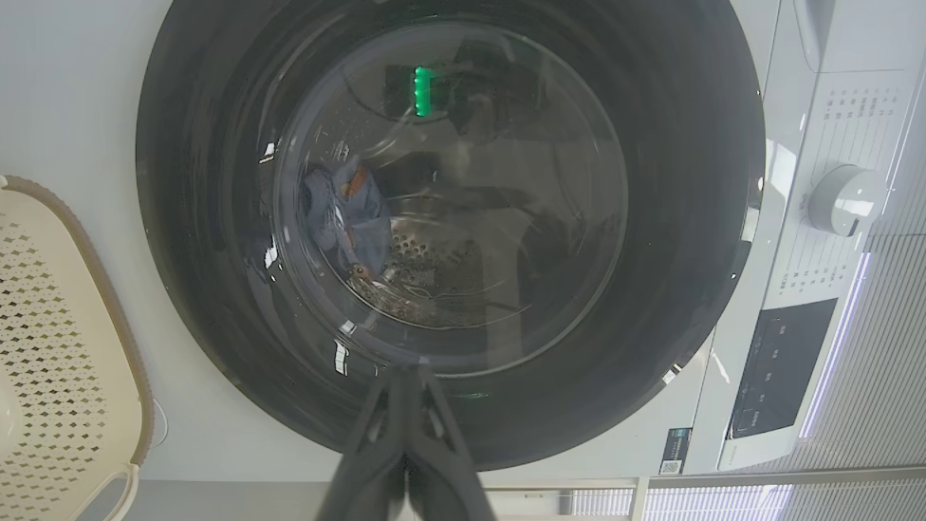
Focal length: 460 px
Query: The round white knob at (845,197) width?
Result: 5.9 centimetres.
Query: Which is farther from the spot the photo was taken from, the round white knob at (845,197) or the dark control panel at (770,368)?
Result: The dark control panel.
